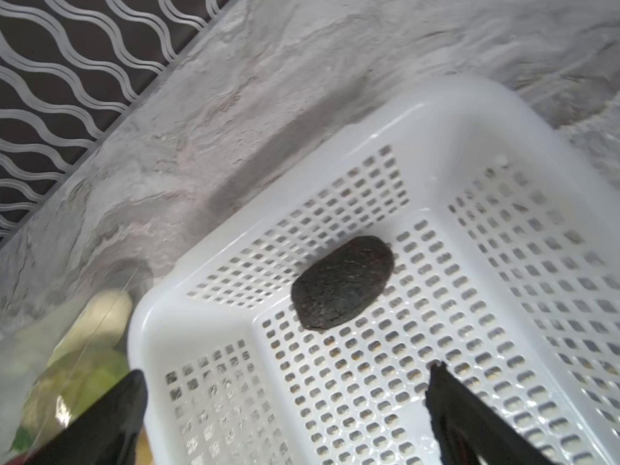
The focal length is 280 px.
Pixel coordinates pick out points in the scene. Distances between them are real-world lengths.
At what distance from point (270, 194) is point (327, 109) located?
0.487 feet

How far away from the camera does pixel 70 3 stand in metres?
0.28

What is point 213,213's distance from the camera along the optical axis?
1.006 feet

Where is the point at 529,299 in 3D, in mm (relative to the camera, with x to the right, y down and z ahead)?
(133, 38, 187)

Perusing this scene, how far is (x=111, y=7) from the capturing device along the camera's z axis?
30.1 centimetres

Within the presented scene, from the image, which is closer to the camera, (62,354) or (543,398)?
(543,398)

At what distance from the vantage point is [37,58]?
30.2cm

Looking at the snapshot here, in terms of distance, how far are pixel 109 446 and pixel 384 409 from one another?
20.9 centimetres

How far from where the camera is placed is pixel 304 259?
227mm

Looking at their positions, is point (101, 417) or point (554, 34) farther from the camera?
point (554, 34)

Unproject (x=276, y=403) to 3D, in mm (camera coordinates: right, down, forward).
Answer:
(-31, 137, 249)

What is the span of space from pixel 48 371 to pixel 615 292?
402 mm

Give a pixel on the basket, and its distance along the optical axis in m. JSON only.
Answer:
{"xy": [468, 108], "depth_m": 0.139}

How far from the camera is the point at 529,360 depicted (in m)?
0.20

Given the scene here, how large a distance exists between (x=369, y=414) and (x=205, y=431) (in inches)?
4.98

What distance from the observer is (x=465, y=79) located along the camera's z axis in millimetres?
139

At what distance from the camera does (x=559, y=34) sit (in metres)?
0.22
